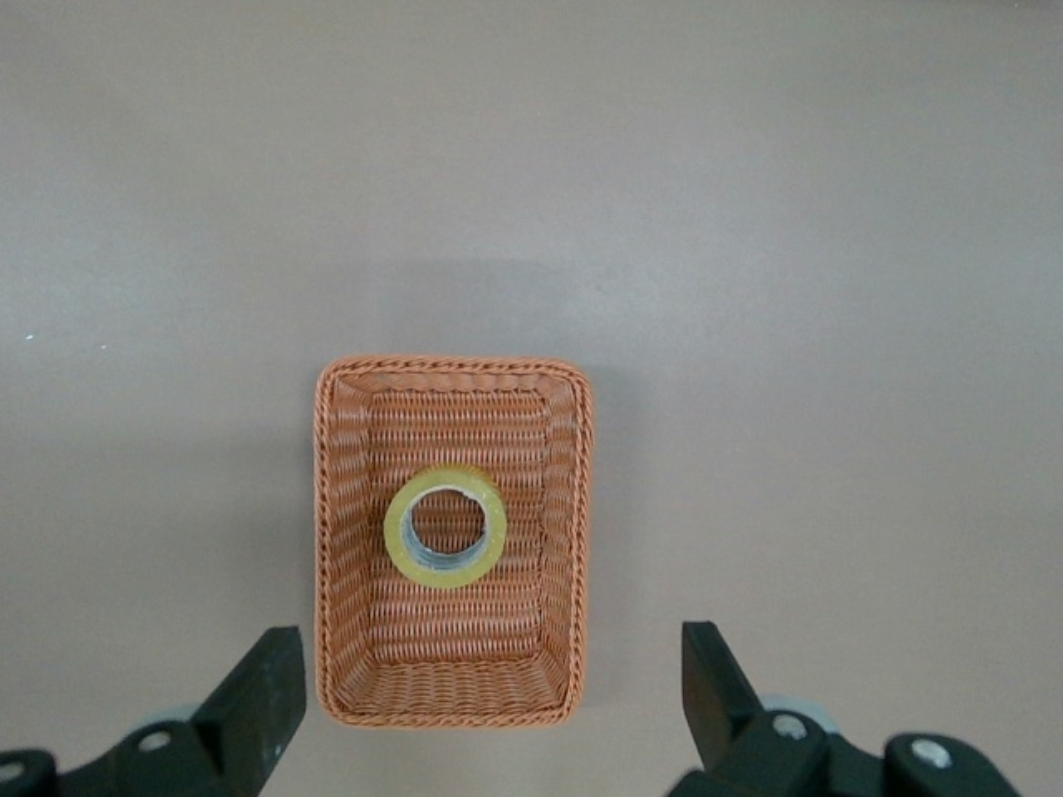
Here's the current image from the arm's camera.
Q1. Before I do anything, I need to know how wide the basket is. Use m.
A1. 0.241 m

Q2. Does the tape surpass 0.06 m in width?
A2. yep

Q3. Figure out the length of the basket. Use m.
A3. Roughly 0.339 m at its longest.

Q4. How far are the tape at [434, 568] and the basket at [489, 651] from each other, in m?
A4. I get 0.118 m.

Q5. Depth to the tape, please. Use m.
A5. That's 0.596 m.

